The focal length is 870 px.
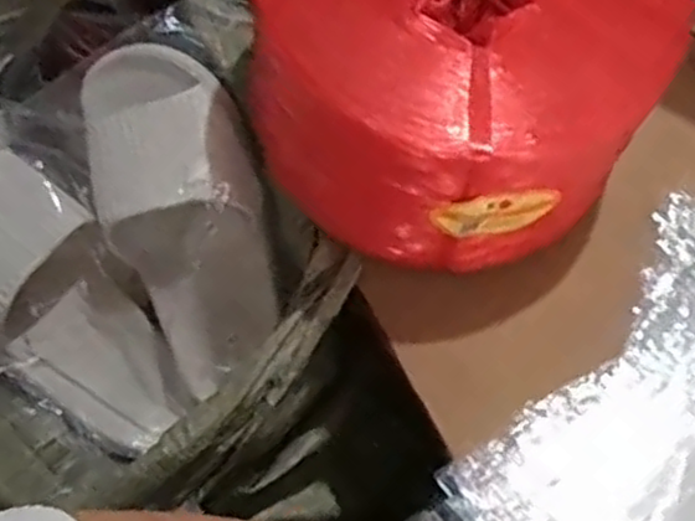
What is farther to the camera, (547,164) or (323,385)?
(323,385)

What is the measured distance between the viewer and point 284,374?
525 millimetres

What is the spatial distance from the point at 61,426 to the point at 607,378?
0.350 m

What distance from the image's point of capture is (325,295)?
0.542 m

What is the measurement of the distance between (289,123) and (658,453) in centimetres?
28.6

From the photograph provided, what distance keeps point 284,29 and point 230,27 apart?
0.477ft

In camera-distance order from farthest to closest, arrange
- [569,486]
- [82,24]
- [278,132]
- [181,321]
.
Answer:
1. [82,24]
2. [181,321]
3. [278,132]
4. [569,486]

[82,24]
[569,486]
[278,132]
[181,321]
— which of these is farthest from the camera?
[82,24]

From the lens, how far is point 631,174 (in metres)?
0.597

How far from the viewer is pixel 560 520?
47.0 cm

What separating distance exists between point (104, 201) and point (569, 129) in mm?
298

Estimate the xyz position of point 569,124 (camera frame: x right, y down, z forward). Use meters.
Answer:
(0.119, -0.073, 0.479)

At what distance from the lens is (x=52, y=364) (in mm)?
601

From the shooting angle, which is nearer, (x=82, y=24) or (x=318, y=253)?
(x=318, y=253)

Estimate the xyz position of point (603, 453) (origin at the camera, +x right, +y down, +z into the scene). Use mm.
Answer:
(143, 108, 491)

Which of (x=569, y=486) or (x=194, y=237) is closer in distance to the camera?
(x=569, y=486)

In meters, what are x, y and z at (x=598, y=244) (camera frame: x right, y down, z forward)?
(0.162, -0.010, 0.575)

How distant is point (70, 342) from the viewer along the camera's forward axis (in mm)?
607

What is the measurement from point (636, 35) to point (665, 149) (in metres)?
0.131

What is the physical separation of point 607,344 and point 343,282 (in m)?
0.168

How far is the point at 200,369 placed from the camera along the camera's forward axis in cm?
61.0

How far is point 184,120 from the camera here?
585 millimetres

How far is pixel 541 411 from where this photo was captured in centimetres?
49.9
